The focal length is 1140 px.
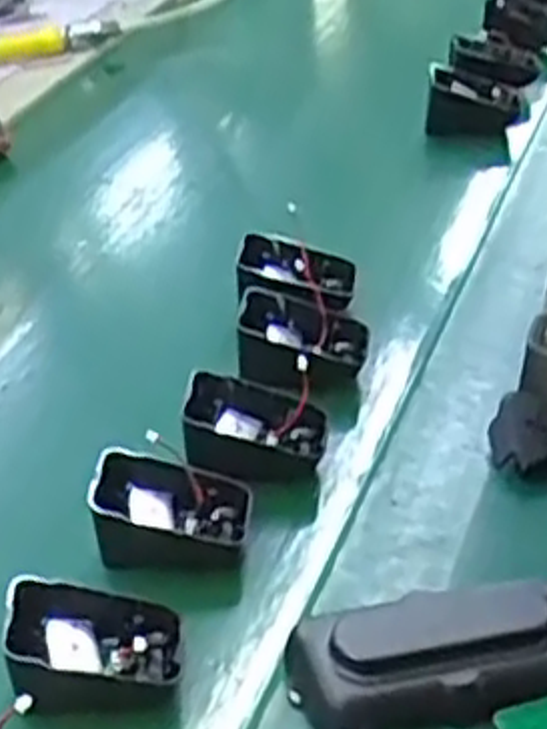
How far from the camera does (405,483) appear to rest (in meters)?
0.533

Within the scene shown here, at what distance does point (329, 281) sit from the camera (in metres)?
0.671

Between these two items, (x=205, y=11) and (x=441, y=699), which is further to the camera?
(x=205, y=11)

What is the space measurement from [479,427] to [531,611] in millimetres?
141

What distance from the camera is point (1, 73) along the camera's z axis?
107.6 cm

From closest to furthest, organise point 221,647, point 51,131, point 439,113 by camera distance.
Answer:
1. point 221,647
2. point 439,113
3. point 51,131

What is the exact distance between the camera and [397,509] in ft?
1.705

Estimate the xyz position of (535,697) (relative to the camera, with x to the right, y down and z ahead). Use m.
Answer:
(0.096, 0.123, 0.426)

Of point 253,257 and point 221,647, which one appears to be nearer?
point 221,647

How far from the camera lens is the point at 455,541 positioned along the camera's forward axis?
1.653ft

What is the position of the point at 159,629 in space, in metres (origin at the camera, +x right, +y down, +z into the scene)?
(-0.045, 0.106, 0.450)

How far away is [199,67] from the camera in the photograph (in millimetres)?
1164

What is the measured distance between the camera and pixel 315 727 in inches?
16.35

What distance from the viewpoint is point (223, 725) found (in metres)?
0.437

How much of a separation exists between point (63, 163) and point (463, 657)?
2.308 ft

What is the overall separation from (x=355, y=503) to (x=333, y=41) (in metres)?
0.915

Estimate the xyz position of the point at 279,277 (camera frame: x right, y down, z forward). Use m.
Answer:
(0.003, -0.050, 0.671)

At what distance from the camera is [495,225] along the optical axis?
0.727m

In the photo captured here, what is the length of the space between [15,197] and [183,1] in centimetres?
31.6

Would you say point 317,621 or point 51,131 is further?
point 51,131

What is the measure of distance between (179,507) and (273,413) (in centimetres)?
8.1

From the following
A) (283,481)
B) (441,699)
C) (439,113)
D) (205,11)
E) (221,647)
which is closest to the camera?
(441,699)

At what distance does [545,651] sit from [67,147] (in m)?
0.716
